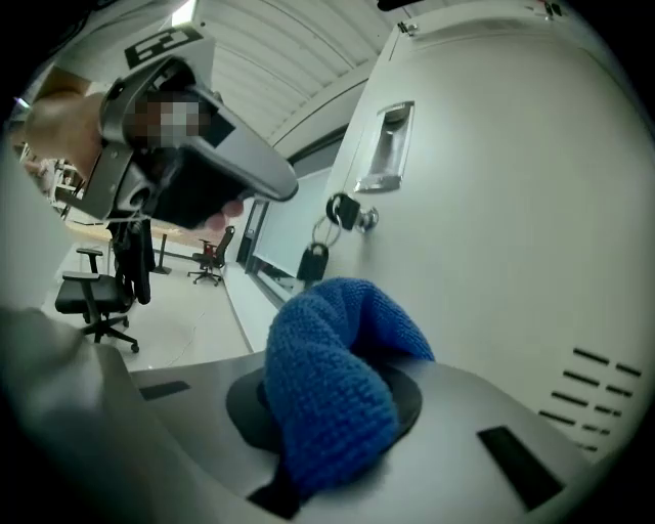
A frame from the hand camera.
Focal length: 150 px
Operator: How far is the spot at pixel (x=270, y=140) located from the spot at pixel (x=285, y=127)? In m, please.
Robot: 0.58 m.
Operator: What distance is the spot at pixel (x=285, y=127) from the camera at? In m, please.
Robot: 1.87 m.
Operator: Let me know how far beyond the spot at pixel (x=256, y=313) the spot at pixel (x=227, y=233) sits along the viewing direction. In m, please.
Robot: 1.02 m.
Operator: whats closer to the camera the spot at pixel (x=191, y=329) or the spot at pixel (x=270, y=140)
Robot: The spot at pixel (x=191, y=329).
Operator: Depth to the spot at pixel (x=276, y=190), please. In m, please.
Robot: 0.10 m.
